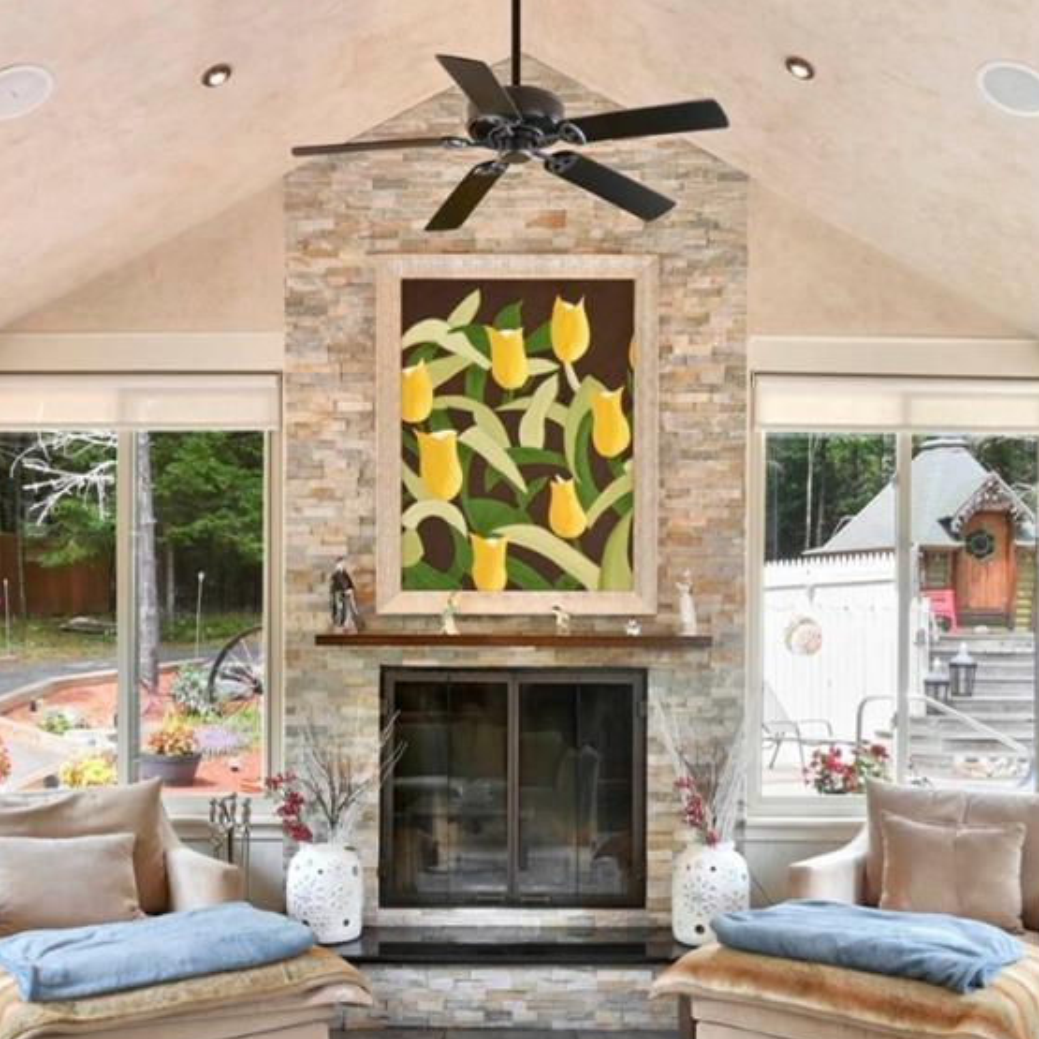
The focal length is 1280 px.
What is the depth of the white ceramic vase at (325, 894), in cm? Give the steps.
Endpoints: (325, 842), (325, 946)
True size ~ 38.6 cm
Size in the image = 946 - 842 = 104 px
Depth = focal length * true size / size in the image = 1280 * 38.6 / 104 = 475.1 cm
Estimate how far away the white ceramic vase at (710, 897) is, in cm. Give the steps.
Endpoints: (699, 843), (699, 946)
True size ~ 38.3 cm
Size in the image = 946 - 843 = 103 px
Depth = focal length * true size / size in the image = 1280 * 38.3 / 103 = 476.0 cm
